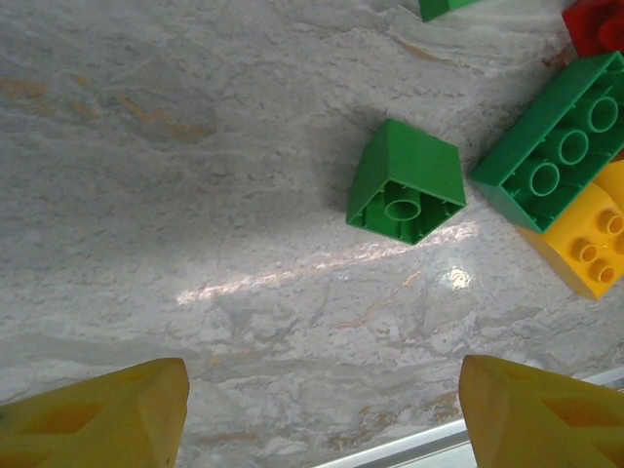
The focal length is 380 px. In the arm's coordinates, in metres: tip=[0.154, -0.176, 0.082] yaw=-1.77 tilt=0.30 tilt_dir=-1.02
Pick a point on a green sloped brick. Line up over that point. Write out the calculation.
Green sloped brick: at (405, 179)
Spot straight below the gripper: (285, 278)
Error right in the image: about 0.036 m
Error up in the image: about 0.043 m
Image right, in the arm's axes = (cos(yaw), sin(yaw)) = (cos(-1.77), sin(-1.77)) = (-0.198, -0.980)
Image up, in the arm's axes = (-sin(yaw), cos(yaw)) = (0.980, -0.198)
Move = error right * image right + error up * image up = 0.036 * (-0.198, -0.980) + 0.043 * (0.980, -0.198) = (0.035, -0.044) m
New position = tip + move = (0.154, -0.176) + (0.035, -0.044) = (0.189, -0.220) m
Length of the move = sqrt(0.035^2 + (-0.044)^2) = 0.056 m
Lined up before moving (within 0.02 m)? 0.056 >= 0.02, so no
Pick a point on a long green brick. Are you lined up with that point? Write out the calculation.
Long green brick: at (556, 146)
Spot straight below the gripper: (285, 278)
Error right in the image: about 0.101 m
Error up in the image: about 0.053 m
Image right, in the arm's axes = (cos(yaw), sin(yaw)) = (cos(-1.77), sin(-1.77)) = (-0.198, -0.980)
Image up, in the arm's axes = (-sin(yaw), cos(yaw)) = (0.980, -0.198)
Move = error right * image right + error up * image up = 0.101 * (-0.198, -0.980) + 0.053 * (0.980, -0.198) = (0.032, -0.109) m
New position = tip + move = (0.154, -0.176) + (0.032, -0.109) = (0.186, -0.285) m
Length of the move = sqrt(0.032^2 + (-0.109)^2) = 0.114 m
Lined up (within 0.02 m)? 0.114 >= 0.02, so no
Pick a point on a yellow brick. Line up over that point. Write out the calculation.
Yellow brick: at (585, 249)
Spot straight below the gripper: (285, 278)
Error right in the image: about 0.124 m
Error up in the image: about 0.011 m
Image right, in the arm's axes = (cos(yaw), sin(yaw)) = (cos(-1.77), sin(-1.77)) = (-0.198, -0.980)
Image up, in the arm's axes = (-sin(yaw), cos(yaw)) = (0.980, -0.198)
Move = error right * image right + error up * image up = 0.124 * (-0.198, -0.980) + 0.011 * (0.980, -0.198) = (-0.014, -0.124) m
New position = tip + move = (0.154, -0.176) + (-0.014, -0.124) = (0.140, -0.300) m
Length of the move = sqrt((-0.014)^2 + (-0.124)^2) = 0.125 m
Lined up before moving (within 0.02 m)? 0.125 >= 0.02, so no
